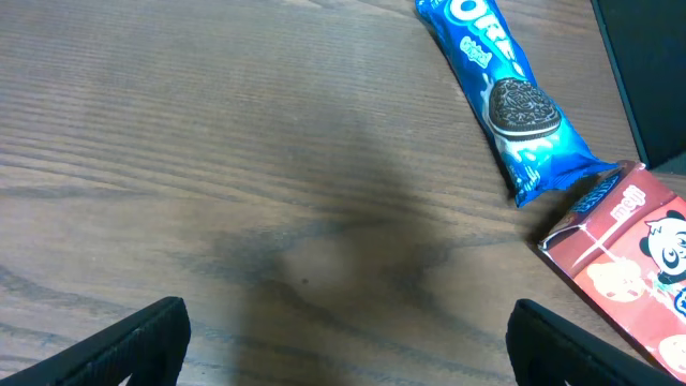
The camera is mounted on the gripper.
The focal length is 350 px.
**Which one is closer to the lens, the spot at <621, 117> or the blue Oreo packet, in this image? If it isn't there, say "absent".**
the blue Oreo packet

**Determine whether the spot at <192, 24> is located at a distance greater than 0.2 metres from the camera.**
yep

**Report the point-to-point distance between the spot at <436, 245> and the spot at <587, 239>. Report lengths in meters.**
0.077 metres

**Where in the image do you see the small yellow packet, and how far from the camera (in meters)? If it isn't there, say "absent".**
absent

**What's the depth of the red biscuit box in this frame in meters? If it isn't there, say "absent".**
0.172 metres

